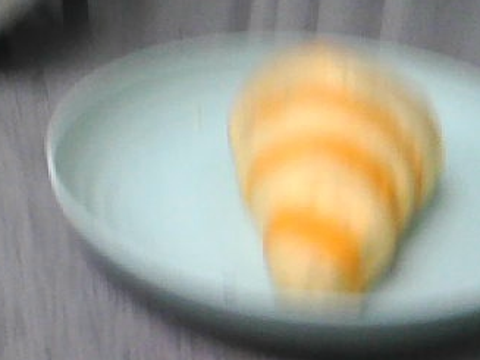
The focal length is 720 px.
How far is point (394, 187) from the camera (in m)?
0.247
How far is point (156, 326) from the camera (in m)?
0.227
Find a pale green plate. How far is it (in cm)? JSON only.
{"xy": [140, 162], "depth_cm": 30.6}
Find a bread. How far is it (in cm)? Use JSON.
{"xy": [338, 155], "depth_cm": 24.3}
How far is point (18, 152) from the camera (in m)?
0.320
